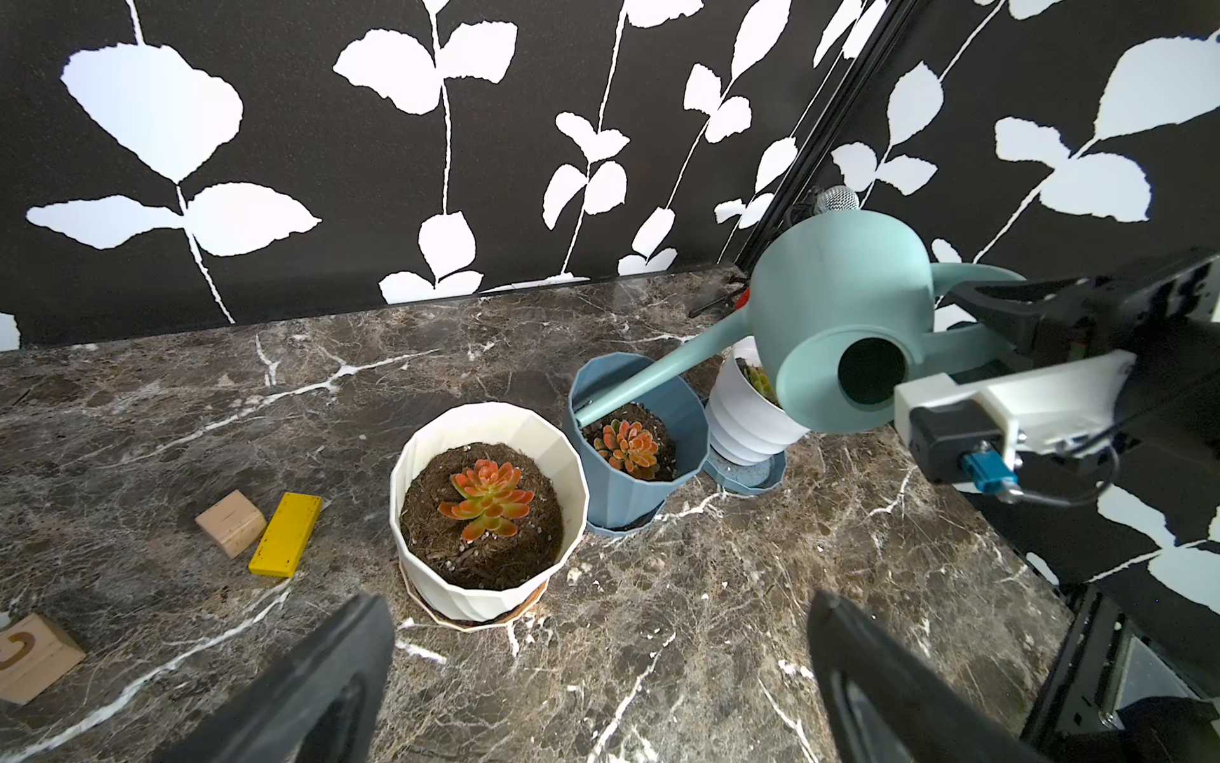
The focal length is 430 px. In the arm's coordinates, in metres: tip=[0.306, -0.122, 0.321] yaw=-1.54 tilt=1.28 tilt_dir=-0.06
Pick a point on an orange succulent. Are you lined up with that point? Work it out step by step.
Orange succulent: pixel (626, 445)
Where the gripper would land, going straight down: below the picture
Offset right in the picture ≈ 0.086 m
Offset up in the picture ≈ 0.204 m
Picture right, in the arm's axes = (cos(yaw), sin(yaw)) = (cos(-1.54), sin(-1.54)) = (0.031, -1.000)
Picture up, in the arm's axes = (-sin(yaw), cos(yaw)) = (1.000, 0.031)
Move = offset right · picture right + offset up · picture up = 0.086 · (0.031, -1.000) + 0.204 · (1.000, 0.031) = (0.207, -0.080) m
Goal = tip + move = (0.306, -0.122) + (0.207, -0.080) = (0.513, -0.202) m
Length of the move = √(0.207² + (-0.080)²) = 0.222 m
Lined up (within 0.02 m)? 0.222 ≥ 0.02, so no
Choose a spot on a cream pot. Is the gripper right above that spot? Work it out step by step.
Cream pot: pixel (462, 596)
Where the gripper would land, going straight down: below the picture
Offset right in the picture ≈ -0.032 m
Offset up in the picture ≈ 0.062 m
Picture right, in the arm's axes = (cos(yaw), sin(yaw)) = (cos(-1.54), sin(-1.54)) = (0.031, -1.000)
Picture up, in the arm's axes = (-sin(yaw), cos(yaw)) = (1.000, 0.031)
Move = offset right · picture right + offset up · picture up = -0.032 · (0.031, -1.000) + 0.062 · (1.000, 0.031) = (0.061, 0.034) m
Goal = tip + move = (0.306, -0.122) + (0.061, 0.034) = (0.367, -0.088) m
Length of the move = √(0.061² + 0.034²) = 0.070 m
Lined up (within 0.02 m)? 0.070 ≥ 0.02, so no
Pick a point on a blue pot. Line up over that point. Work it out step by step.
Blue pot: pixel (621, 495)
Where the gripper would land, going straight down: below the picture
Offset right in the picture ≈ 0.080 m
Offset up in the picture ≈ 0.159 m
Picture right, in the arm's axes = (cos(yaw), sin(yaw)) = (cos(-1.54), sin(-1.54)) = (0.031, -1.000)
Picture up, in the arm's axes = (-sin(yaw), cos(yaw)) = (1.000, 0.031)
Move = offset right · picture right + offset up · picture up = 0.080 · (0.031, -1.000) + 0.159 · (1.000, 0.031) = (0.161, -0.075) m
Goal = tip + move = (0.306, -0.122) + (0.161, -0.075) = (0.467, -0.197) m
Length of the move = √(0.161² + (-0.075)²) = 0.178 m
Lined up already (within 0.02 m)? 0.178 ≥ 0.02, so no
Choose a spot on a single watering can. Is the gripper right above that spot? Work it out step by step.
Single watering can: pixel (839, 317)
Where the gripper would land, going straight down: below the picture
Offset right in the picture ≈ 0.170 m
Offset up in the picture ≈ 0.188 m
Picture right, in the arm's axes = (cos(yaw), sin(yaw)) = (cos(-1.54), sin(-1.54)) = (0.031, -1.000)
Picture up, in the arm's axes = (-sin(yaw), cos(yaw)) = (1.000, 0.031)
Move = offset right · picture right + offset up · picture up = 0.170 · (0.031, -1.000) + 0.188 · (1.000, 0.031) = (0.193, -0.164) m
Goal = tip + move = (0.306, -0.122) + (0.193, -0.164) = (0.499, -0.286) m
Length of the move = √(0.193² + (-0.164)²) = 0.253 m
Lined up (within 0.02 m)? 0.253 ≥ 0.02, so no
